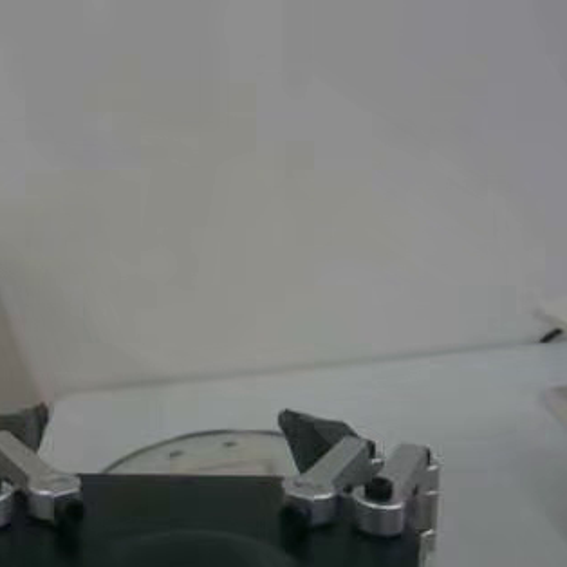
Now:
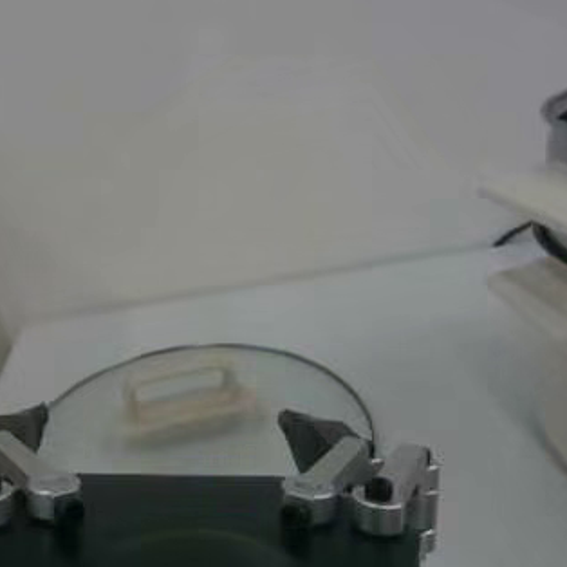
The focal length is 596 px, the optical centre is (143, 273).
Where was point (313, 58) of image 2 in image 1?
[359, 153]
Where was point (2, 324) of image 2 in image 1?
[40, 392]
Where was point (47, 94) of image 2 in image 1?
[100, 175]
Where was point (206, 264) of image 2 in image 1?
[246, 345]
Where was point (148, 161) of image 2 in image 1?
[194, 243]
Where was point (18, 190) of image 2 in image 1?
[66, 264]
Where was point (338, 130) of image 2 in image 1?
[382, 222]
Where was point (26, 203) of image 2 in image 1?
[72, 276]
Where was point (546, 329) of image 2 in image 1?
out of view
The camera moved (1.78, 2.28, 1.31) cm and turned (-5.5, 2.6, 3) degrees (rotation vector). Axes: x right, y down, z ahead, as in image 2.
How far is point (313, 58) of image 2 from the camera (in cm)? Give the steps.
Same point in image 1: (359, 153)
Lens distortion: small
Without the rotation = (359, 153) rotated by (5.5, -2.6, -3) degrees = (326, 84)
Disparity in y = 84 - 58 = 26 px
Pixels from centre = 84 - 273 = -189 px
Depth = (focal length · move down - pixels from centre · move ahead) / disparity = (596 · 2.28 - (-189) · 1.31) / 26 = (1358.88 - (-247.59)) / 26 = 1606.47 / 26 = 61.8 cm
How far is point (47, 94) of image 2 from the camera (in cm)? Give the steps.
Same point in image 1: (100, 175)
Lens distortion: small
Without the rotation = (100, 175) rotated by (5.5, -2.6, -3) degrees = (65, 118)
Disparity in y = 118 - 94 = 24 px
Pixels from centre = 118 - 273 = -155 px
Depth = (focal length · move down - pixels from centre · move ahead) / disparity = (596 · 2.28 - (-155) · 1.31) / 24 = (1358.88 - (-203.05)) / 24 = 1561.93 / 24 = 65.1 cm
